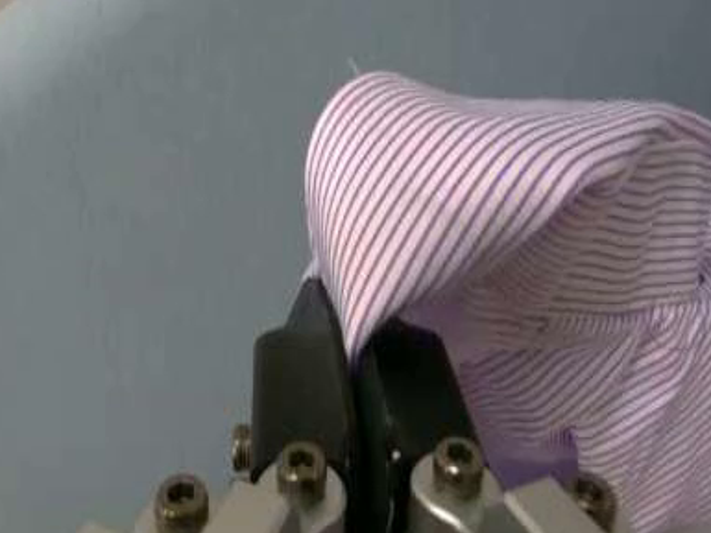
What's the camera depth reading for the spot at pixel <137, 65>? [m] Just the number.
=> 0.406
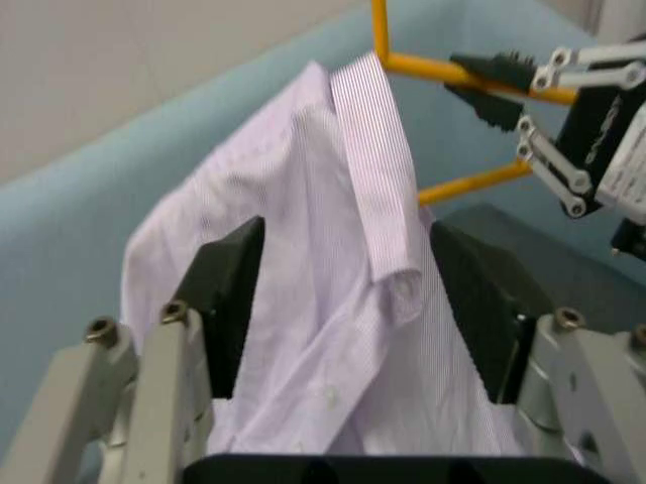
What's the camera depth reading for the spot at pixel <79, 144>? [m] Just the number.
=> 0.532
